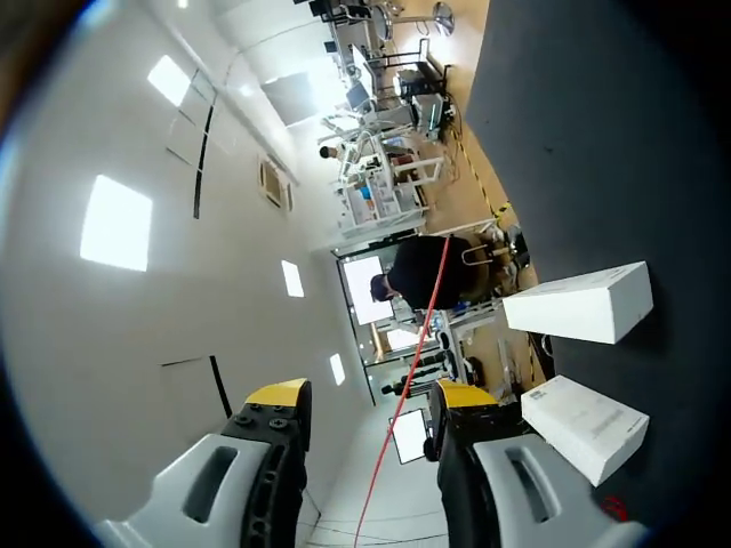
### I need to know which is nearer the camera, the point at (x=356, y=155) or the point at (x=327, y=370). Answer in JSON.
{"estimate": "point at (x=356, y=155)"}

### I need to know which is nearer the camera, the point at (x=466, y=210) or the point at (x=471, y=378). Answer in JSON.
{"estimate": "point at (x=466, y=210)"}

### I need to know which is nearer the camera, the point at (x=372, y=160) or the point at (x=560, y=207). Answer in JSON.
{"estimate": "point at (x=560, y=207)"}

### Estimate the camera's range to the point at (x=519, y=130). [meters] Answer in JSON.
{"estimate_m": 0.33}

